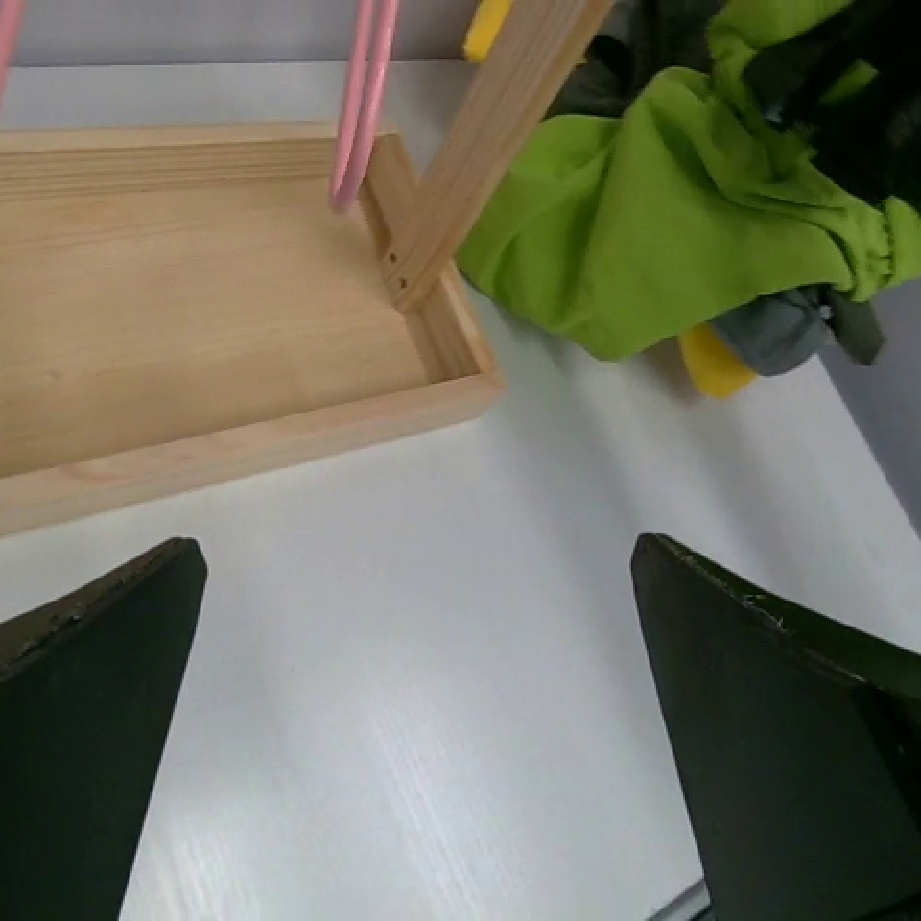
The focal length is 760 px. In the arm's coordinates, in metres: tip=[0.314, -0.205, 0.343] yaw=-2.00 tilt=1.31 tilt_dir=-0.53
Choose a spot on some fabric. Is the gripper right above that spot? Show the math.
Fabric: pixel (630, 229)
Going straight down, the gripper lands at: (215, 709)
Offset right in the picture ≈ 0.233 m
Offset up in the picture ≈ 0.311 m
Picture right, in the arm's axes = (cos(yaw), sin(yaw)) = (cos(-2.00), sin(-2.00)) = (-0.416, -0.909)
Picture up, in the arm's axes = (-sin(yaw), cos(yaw)) = (0.909, -0.416)
Move = offset right × picture right + offset up × picture up = 0.233 × (-0.416, -0.909) + 0.311 × (0.909, -0.416) = (0.186, -0.341) m
Target = tip + move = (0.314, -0.205) + (0.186, -0.341) = (0.500, -0.546) m
Length of the move = √(0.186² + (-0.341)²) = 0.388 m
Lined up (within 0.02 m)? 0.388 ≥ 0.02, so no
